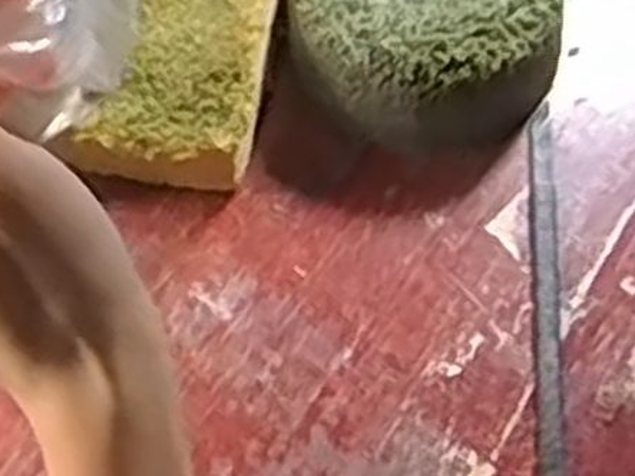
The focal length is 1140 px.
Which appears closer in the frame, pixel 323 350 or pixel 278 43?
pixel 323 350

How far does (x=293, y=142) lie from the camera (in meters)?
0.452

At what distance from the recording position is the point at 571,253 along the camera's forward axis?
0.433 meters

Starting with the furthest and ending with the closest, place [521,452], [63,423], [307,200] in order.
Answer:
[307,200] > [521,452] > [63,423]

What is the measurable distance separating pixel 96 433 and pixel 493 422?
18.4cm

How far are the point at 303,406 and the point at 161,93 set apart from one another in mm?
125

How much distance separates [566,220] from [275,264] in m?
0.112

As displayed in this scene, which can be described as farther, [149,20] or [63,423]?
[149,20]

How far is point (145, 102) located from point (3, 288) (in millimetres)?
177

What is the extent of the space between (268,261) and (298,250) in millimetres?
12

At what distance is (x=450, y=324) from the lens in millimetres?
423

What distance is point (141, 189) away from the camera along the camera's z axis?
1.469 ft

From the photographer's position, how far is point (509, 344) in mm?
419

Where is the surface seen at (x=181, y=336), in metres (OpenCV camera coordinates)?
(-0.051, 0.036, 0.423)

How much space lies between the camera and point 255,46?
16.73 inches

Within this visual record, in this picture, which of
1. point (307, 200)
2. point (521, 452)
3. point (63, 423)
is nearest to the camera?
point (63, 423)

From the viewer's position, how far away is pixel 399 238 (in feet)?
1.435

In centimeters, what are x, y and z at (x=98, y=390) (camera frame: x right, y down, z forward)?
(-5.1, 3.5, 26.2)

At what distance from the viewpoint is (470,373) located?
1.360 ft

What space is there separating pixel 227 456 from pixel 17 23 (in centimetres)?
18.4

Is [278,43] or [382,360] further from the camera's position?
[278,43]

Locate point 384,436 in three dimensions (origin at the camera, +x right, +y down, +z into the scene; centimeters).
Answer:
(2.4, 7.0, 40.5)

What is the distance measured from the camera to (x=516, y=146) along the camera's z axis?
17.79 inches
